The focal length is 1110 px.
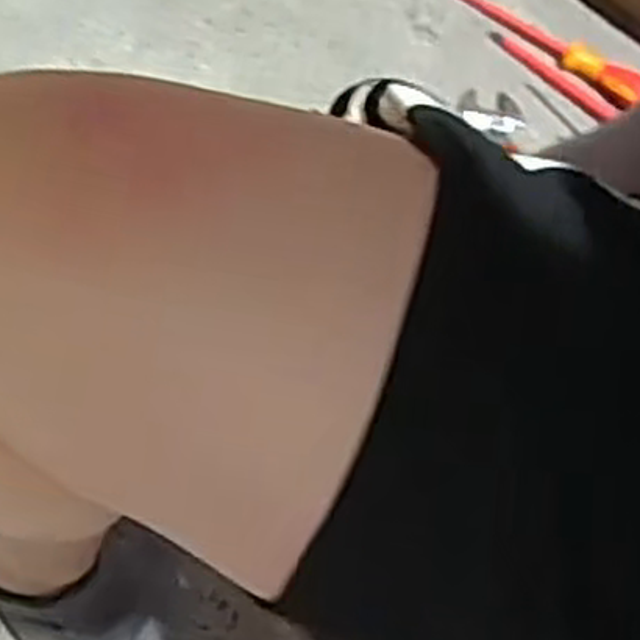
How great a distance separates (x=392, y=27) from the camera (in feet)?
3.50

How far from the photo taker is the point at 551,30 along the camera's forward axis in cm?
108.7

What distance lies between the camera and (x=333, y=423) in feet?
1.33

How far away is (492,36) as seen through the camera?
1081 mm

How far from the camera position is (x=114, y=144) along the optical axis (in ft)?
1.20

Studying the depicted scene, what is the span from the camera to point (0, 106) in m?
0.35

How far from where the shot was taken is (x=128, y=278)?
376 millimetres

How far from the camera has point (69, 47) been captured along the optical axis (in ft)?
3.34

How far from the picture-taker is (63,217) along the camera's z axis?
0.36m

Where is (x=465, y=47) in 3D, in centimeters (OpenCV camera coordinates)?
(14.0, -26.4, 107.4)
